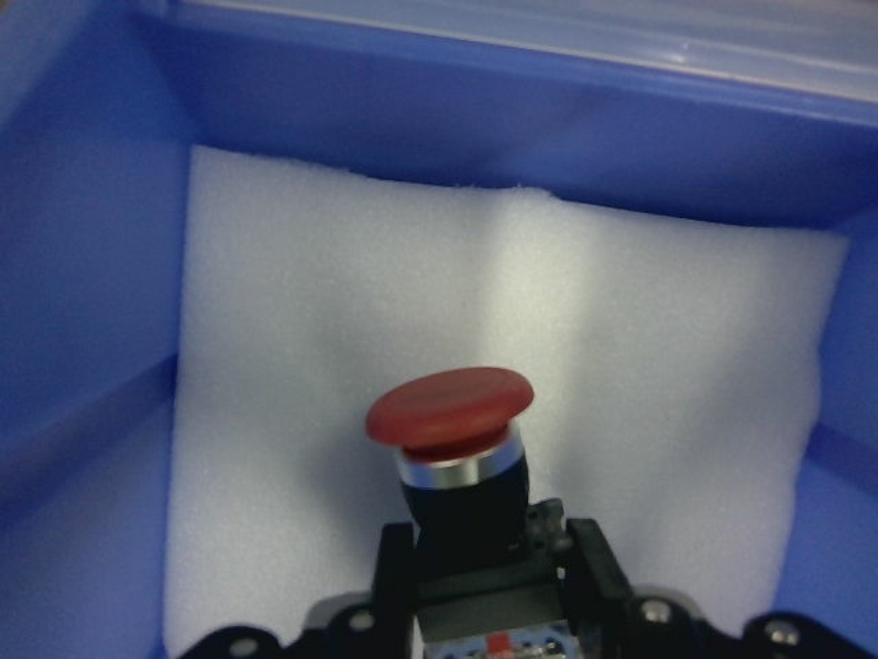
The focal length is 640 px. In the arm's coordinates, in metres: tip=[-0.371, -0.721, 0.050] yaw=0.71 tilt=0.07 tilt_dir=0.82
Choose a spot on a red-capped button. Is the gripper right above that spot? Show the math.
Red-capped button: pixel (446, 412)
Where the gripper would land: (488, 559)
Gap right in the image ~ -0.011 m
Gap up in the image ~ 0.042 m
Image right, in the arm's axes = (cos(yaw), sin(yaw)) = (cos(0.71), sin(0.71)) = (0.758, 0.652)
Image up, in the arm's axes = (-sin(yaw), cos(yaw)) = (-0.652, 0.758)
Move = gap right * image right + gap up * image up = -0.011 * (0.758, 0.652) + 0.042 * (-0.652, 0.758) = (-0.036, 0.025) m
New position = tip + move = (-0.371, -0.721) + (-0.036, 0.025) = (-0.407, -0.696) m
Length of the move = sqrt((-0.036)**2 + 0.025**2) = 0.044 m
Lined up (within 0.02 m)? 0.044 >= 0.02, so no
